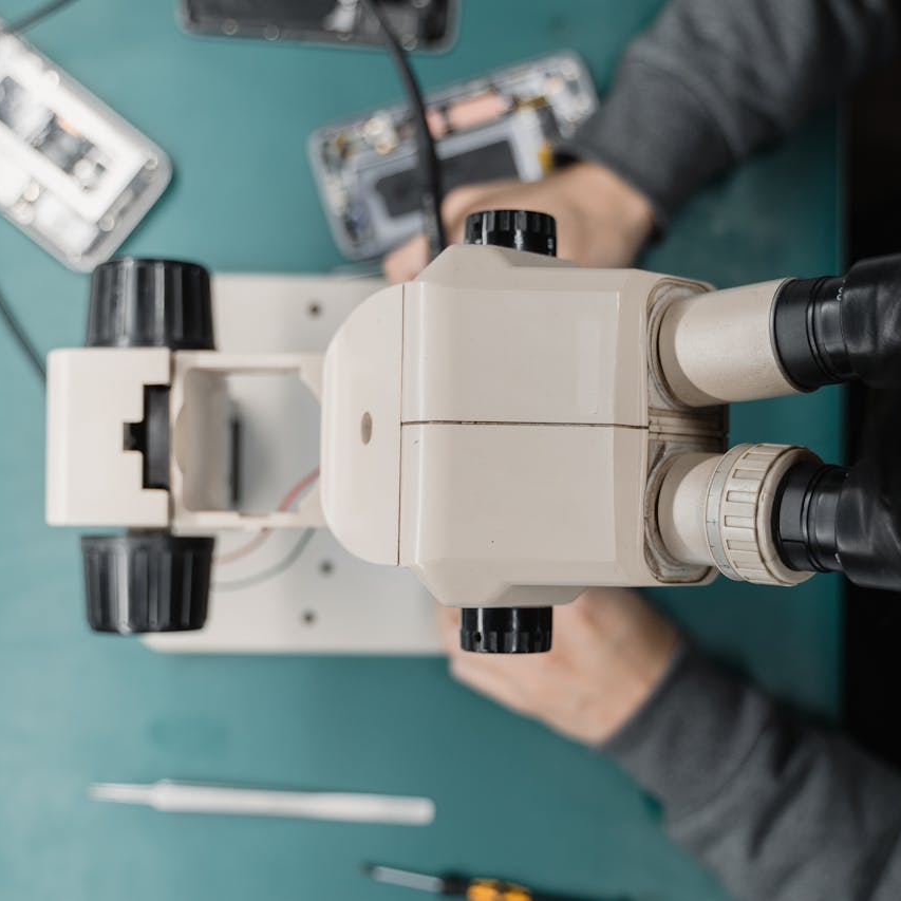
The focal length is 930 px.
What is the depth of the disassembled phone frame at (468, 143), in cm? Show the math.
Edge pixels: (319, 198), (596, 107)
Physical span ≈ 21.4 cm
Span in pixels = √((596 - 319)² + (198 - 107)²) = 292 px
Depth = focal length × physical span / span in pixels = 930 × 21.4 / 292 = 68.2 cm
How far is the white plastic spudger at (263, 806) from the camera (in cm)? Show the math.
Edge pixels: (89, 790), (436, 812)
Physical span ≈ 24.5 cm
Span in pixels = √((436 - 89)² + (812 - 790)²) = 348 px
Depth = focal length × physical span / span in pixels = 930 × 24.5 / 348 = 65.5 cm
